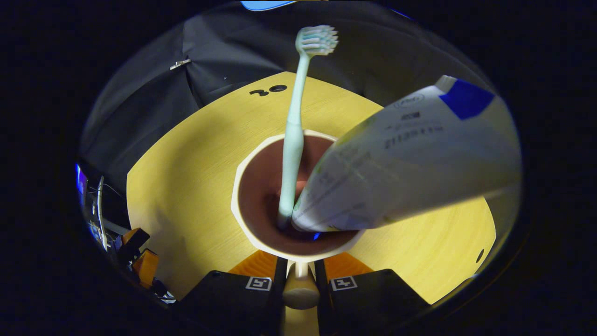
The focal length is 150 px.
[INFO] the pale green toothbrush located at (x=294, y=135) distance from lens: 9 centimeters
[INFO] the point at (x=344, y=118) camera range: 30 centimeters
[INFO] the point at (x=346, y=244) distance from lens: 6 centimeters
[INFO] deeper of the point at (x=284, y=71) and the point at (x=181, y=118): the point at (x=181, y=118)
